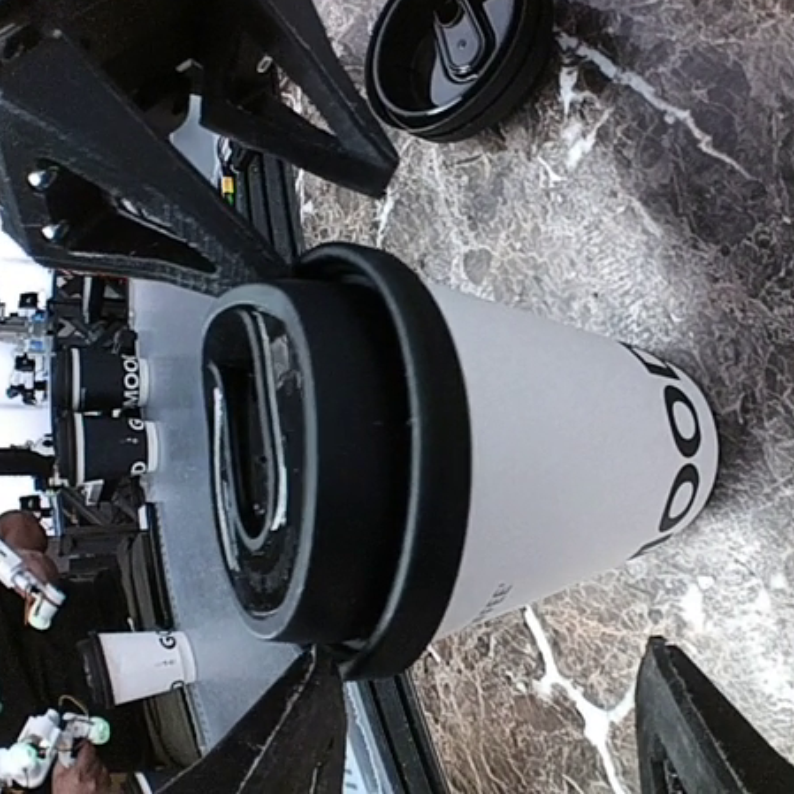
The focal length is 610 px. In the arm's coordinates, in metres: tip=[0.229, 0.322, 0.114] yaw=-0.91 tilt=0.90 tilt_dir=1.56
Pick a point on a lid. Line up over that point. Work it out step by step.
Lid: at (460, 50)
Going straight down, the gripper lands at: (733, 558)
Gap right in the picture ≈ -0.096 m
Gap up in the picture ≈ 0.196 m
Picture right, in the arm's axes = (cos(yaw), sin(yaw)) = (cos(-0.91), sin(-0.91)) = (0.614, -0.790)
Picture up, in the arm's axes = (-sin(yaw), cos(yaw)) = (0.790, 0.614)
Move = gap right × picture right + gap up × picture up = -0.096 × (0.614, -0.790) + 0.196 × (0.790, 0.614) = (0.096, 0.196) m
Goal = tip + move = (0.229, 0.322) + (0.096, 0.196) = (0.325, 0.518) m
Distance to move = √(0.096² + 0.196²) = 0.218 m
Lined up already (within 0.02 m)? 0.218 ≥ 0.02, so no
